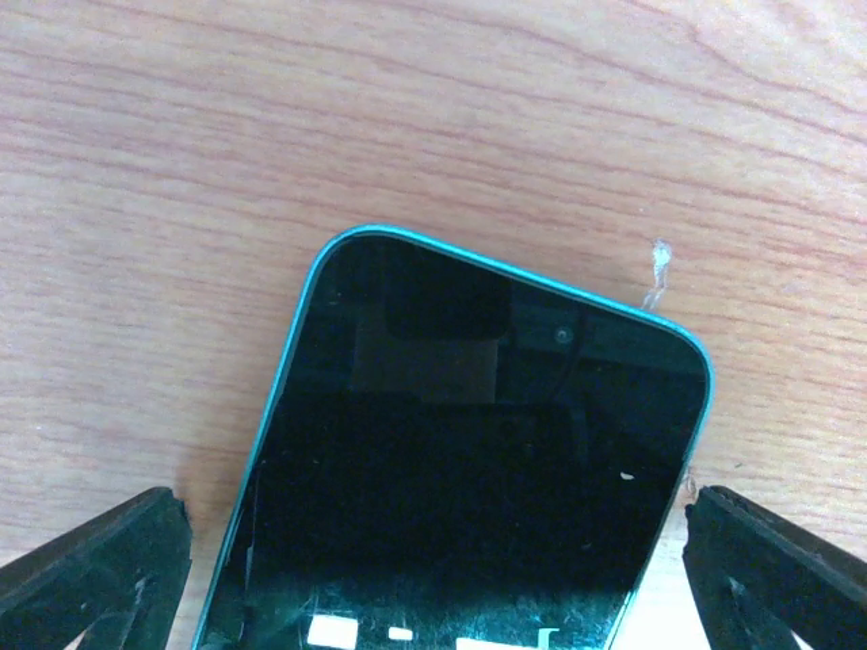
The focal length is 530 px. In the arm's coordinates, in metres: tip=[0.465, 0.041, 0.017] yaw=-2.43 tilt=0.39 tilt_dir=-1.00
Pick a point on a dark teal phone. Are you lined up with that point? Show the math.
Dark teal phone: pixel (474, 446)
Spot straight below the gripper: (436, 520)
Error right in the image ~ 0.007 m
Error up in the image ~ 0.014 m
Image right, in the arm's axes = (cos(yaw), sin(yaw)) = (cos(-2.43), sin(-2.43)) = (-0.757, -0.653)
Image up, in the arm's axes = (-sin(yaw), cos(yaw)) = (0.653, -0.757)
Move = error right * image right + error up * image up = 0.007 * (-0.757, -0.653) + 0.014 * (0.653, -0.757) = (0.004, -0.015) m
Target = tip + move = (0.465, 0.041) + (0.004, -0.015) = (0.469, 0.026) m
Length of the move = sqrt(0.004**2 + (-0.015)**2) = 0.016 m
Lined up (within 0.02 m)? 0.016 < 0.02, so yes
